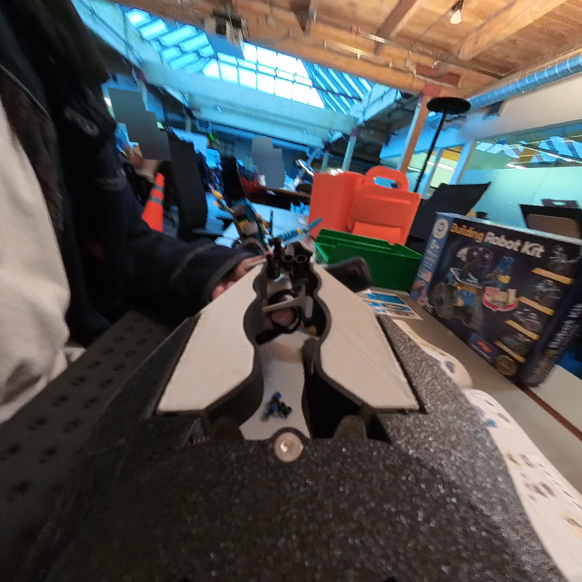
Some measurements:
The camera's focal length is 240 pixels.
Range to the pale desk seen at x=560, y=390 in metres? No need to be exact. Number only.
0.40
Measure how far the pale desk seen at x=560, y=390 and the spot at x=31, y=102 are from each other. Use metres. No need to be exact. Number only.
0.77
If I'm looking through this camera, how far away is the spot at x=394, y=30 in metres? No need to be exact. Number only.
3.45
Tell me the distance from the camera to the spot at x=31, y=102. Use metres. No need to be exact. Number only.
0.21
